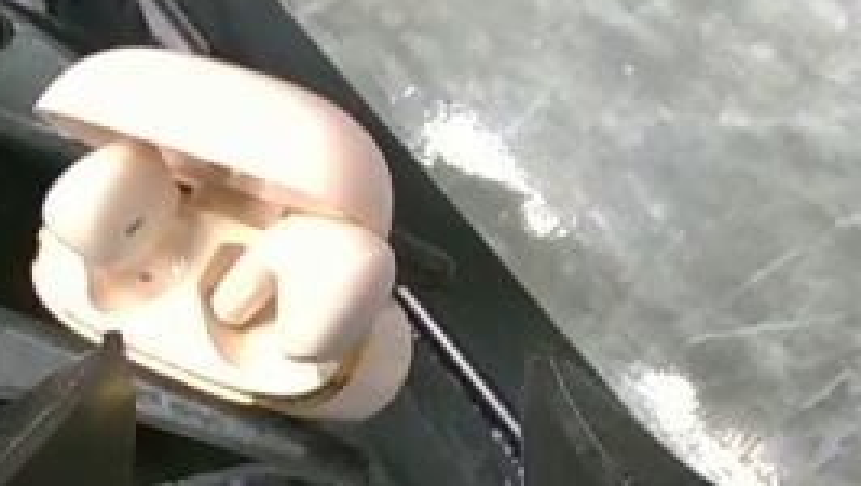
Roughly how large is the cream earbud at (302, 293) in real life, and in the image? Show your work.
Actual span: about 1.6 cm
Edge pixels: (276, 333), (348, 225)
Span in the image = sqrt((348 - 276)^2 + (333 - 225)^2) = 130 px
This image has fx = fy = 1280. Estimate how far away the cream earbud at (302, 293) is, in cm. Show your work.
Depth = focal length * actual span / span in the image = 1280 * 1.6 / 130 = 15.8 cm
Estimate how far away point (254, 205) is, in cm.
17.1
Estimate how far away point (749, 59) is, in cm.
43.0
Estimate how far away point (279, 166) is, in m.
0.15
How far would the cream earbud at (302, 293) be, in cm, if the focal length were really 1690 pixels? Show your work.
Depth = focal length * actual span / span in the image = 1690 * 1.6 / 130 = 20.8 cm
